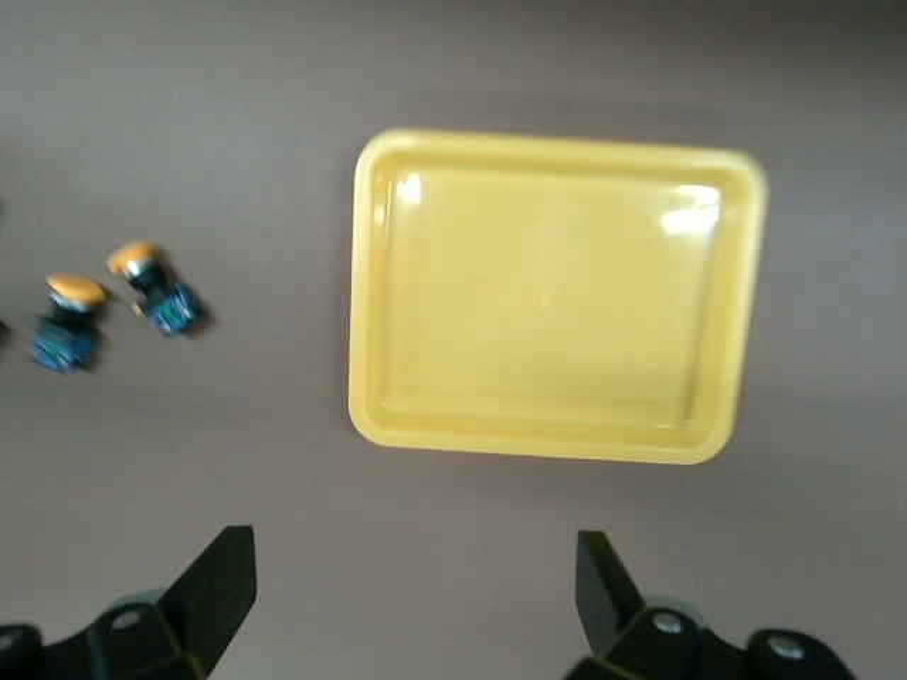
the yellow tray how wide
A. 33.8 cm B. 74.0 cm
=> A. 33.8 cm
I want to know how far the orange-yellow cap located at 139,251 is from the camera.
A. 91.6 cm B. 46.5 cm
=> B. 46.5 cm
